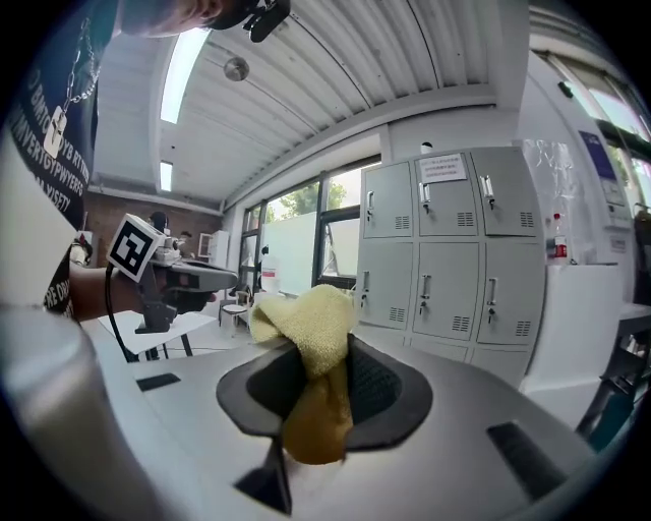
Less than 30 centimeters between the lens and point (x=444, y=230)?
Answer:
no
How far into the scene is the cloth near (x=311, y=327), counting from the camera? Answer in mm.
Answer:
87
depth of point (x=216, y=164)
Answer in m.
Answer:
2.19
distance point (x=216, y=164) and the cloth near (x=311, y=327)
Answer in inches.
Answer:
134
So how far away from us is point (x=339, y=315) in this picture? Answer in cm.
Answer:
10
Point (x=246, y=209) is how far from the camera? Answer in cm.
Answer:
374
